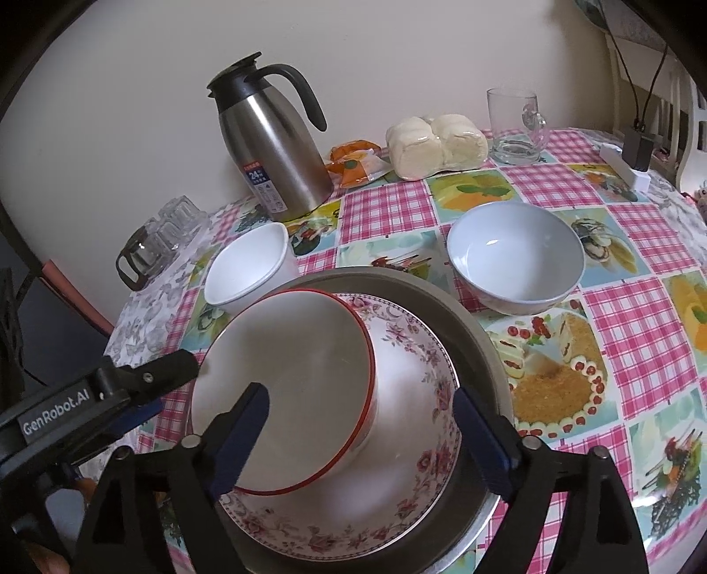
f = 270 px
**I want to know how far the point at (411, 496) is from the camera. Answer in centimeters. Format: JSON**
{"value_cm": 11.8}

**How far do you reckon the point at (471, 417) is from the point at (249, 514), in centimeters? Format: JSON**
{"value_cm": 14.8}

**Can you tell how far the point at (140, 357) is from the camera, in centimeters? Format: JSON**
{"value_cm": 35.7}

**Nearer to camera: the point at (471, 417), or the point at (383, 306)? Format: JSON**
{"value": "point at (471, 417)"}

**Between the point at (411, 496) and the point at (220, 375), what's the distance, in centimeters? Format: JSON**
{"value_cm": 13.4}

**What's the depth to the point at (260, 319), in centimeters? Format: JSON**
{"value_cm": 16.2}

